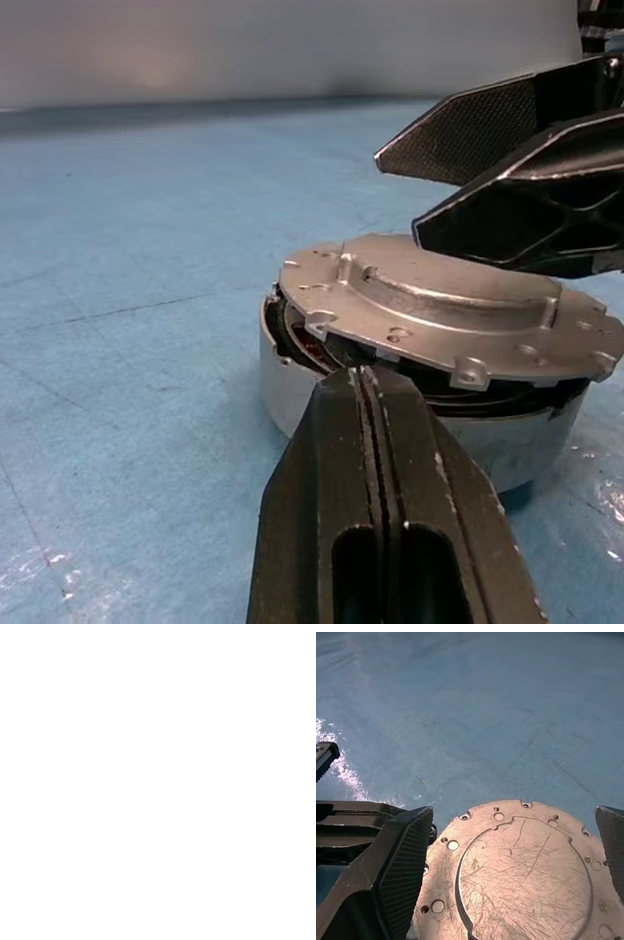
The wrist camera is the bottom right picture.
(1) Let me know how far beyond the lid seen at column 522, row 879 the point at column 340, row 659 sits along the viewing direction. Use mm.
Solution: 394
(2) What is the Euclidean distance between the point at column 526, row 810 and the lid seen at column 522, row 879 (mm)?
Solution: 38
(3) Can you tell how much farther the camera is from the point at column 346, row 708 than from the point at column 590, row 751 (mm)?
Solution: 112
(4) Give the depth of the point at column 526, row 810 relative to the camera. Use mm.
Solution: 126
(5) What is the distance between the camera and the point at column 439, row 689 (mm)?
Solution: 358
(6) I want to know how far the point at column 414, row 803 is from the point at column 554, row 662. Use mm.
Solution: 313
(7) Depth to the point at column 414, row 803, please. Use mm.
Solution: 213
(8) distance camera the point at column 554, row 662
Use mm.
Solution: 377
